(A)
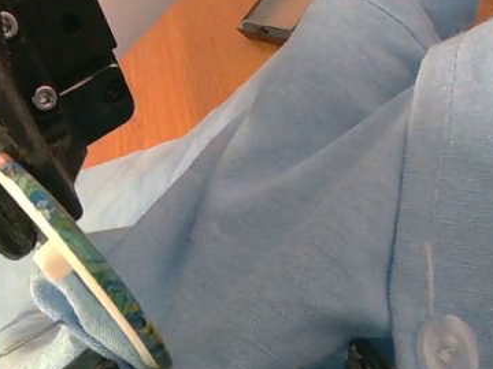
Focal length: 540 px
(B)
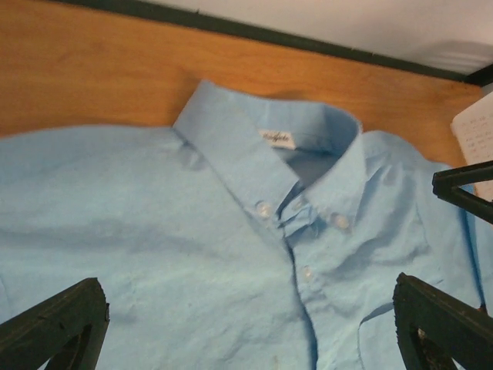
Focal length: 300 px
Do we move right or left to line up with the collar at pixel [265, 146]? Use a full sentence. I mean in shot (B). Relative to the gripper, the collar at pixel [265, 146] is on the right.
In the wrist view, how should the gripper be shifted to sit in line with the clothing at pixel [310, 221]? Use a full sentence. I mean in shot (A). Before approaching the clothing at pixel [310, 221], the arm must first move 0.013 m right and 0.022 m up.
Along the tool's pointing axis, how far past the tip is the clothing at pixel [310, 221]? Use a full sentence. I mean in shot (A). The approach depth from the fingertips to the clothing at pixel [310, 221] is about 0.012 m.
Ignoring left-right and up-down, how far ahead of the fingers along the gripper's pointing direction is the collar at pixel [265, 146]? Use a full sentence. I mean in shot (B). The forward distance from the fingertips along the approach axis to the collar at pixel [265, 146] is 0.146 m.
